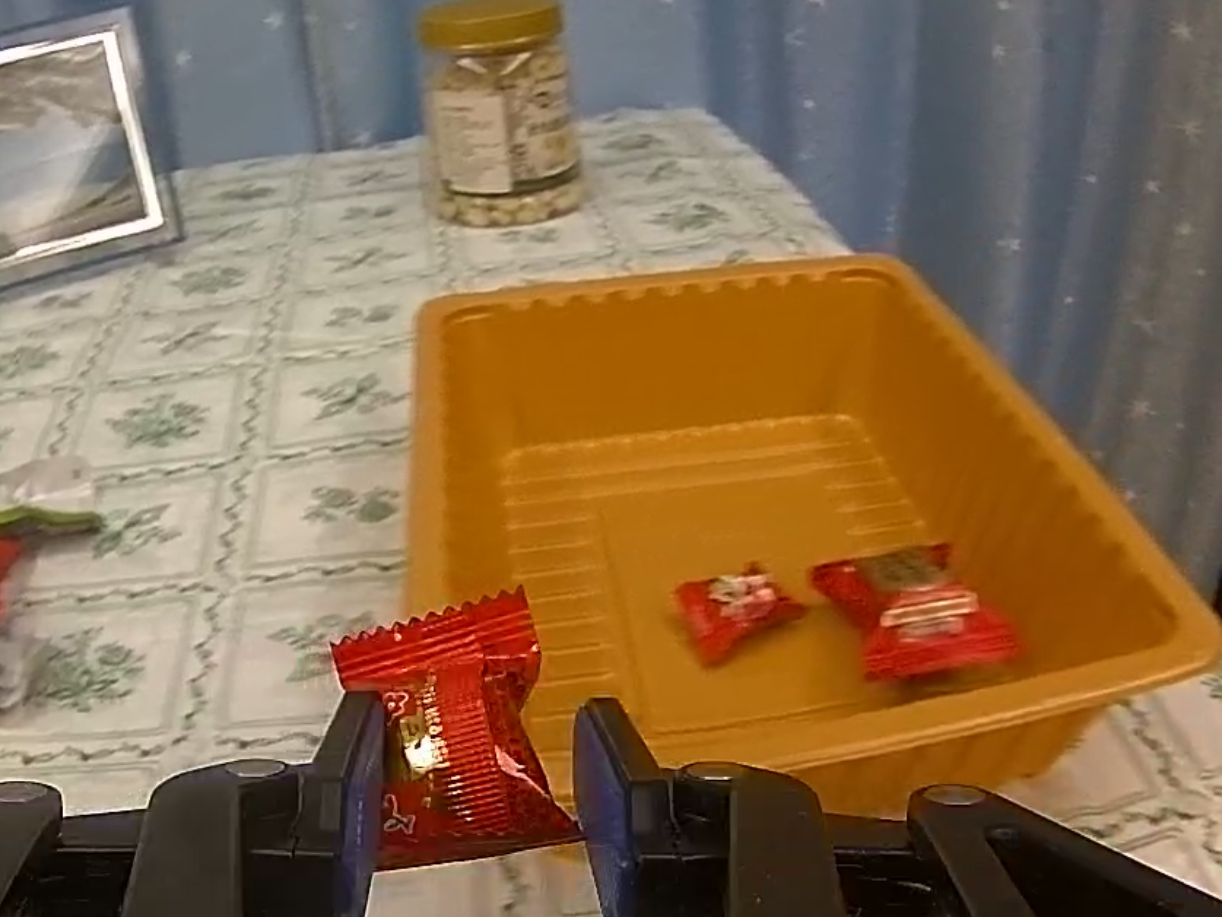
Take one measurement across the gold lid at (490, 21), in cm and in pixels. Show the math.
Real span ≈ 9.1 cm
Endpoints: (418, 28), (561, 15)
Span in pixels = √((561 - 418)² + (28 - 15)²) = 144 px
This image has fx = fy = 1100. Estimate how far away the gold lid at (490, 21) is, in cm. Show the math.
Depth = focal length · real span / span in pixels = 1100 · 9.1 / 144 = 69.5 cm
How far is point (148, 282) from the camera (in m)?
0.689
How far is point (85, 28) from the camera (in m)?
0.667
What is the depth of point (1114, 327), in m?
1.193
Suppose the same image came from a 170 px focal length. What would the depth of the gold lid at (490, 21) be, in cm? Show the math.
Depth = focal length · real span / span in pixels = 170 · 9.1 / 144 = 10.7 cm
